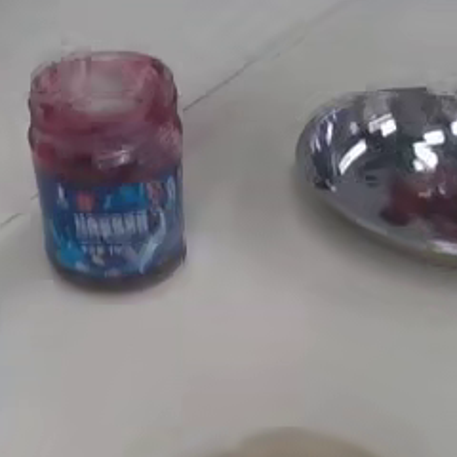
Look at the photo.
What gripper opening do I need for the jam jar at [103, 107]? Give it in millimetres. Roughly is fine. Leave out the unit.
52
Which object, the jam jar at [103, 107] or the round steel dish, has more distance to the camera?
round steel dish
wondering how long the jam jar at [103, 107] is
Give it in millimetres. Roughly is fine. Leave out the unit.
88
